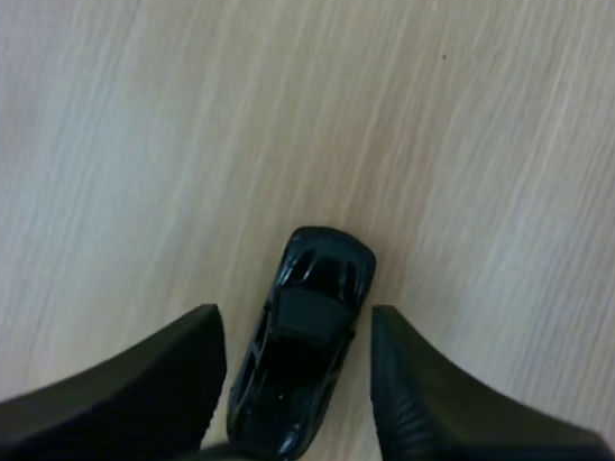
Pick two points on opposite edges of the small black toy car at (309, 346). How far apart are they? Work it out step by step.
Actual size: about 2.7 cm
Edges: (256, 327), (344, 360)
Size in pixels = sqrt((344 - 256)^2 + (360 - 327)^2) = 94 px
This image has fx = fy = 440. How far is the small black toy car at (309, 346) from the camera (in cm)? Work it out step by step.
Distance from the camera = focal length * actual size / size in pixels = 440 * 2.7 / 94 = 12.6 cm
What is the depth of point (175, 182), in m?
0.14
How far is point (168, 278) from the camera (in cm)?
14.1
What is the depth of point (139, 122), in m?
0.14
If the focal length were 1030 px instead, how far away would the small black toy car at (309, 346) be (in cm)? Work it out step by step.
Distance from the camera = focal length * actual size / size in pixels = 1030 * 2.7 / 94 = 29.6 cm
